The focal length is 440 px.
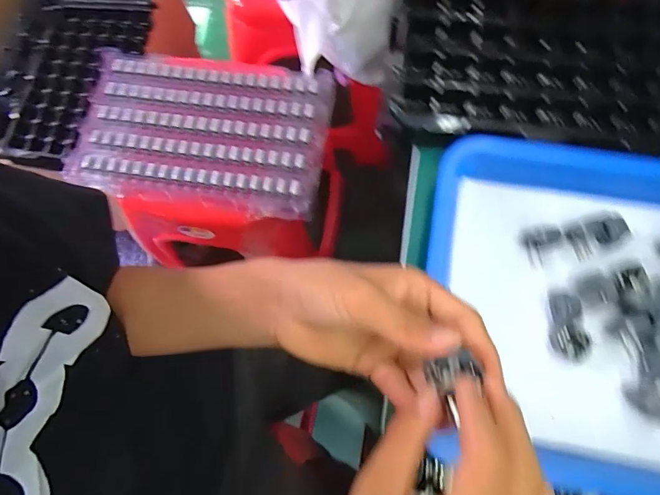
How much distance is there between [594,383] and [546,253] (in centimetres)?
11.0

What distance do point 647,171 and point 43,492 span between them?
0.53m

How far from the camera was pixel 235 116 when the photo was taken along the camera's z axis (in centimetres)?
66.6

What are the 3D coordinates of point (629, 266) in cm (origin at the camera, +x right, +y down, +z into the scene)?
(24.6, 1.6, 35.7)

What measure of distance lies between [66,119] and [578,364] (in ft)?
2.87

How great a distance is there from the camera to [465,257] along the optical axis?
40.3cm

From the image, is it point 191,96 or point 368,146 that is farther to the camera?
point 368,146

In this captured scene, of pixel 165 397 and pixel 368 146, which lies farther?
pixel 368 146

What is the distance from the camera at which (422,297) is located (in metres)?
0.25

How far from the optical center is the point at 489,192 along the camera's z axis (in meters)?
0.39

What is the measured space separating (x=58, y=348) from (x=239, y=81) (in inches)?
19.78

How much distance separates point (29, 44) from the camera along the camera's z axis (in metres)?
0.84

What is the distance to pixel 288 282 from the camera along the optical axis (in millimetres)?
263

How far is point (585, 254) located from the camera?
0.37m

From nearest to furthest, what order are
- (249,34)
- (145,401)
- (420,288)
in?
(420,288) < (145,401) < (249,34)

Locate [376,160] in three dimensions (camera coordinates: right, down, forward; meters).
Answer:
(0.114, -0.213, 1.065)

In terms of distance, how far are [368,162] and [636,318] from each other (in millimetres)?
793

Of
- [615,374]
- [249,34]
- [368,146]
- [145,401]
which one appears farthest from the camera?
[368,146]

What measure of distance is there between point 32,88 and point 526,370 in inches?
37.23

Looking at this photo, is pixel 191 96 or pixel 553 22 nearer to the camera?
pixel 553 22

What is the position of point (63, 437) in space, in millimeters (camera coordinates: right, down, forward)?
(-200, 143, 328)

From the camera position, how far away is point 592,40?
0.42 m

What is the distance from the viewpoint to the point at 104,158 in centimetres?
65.6
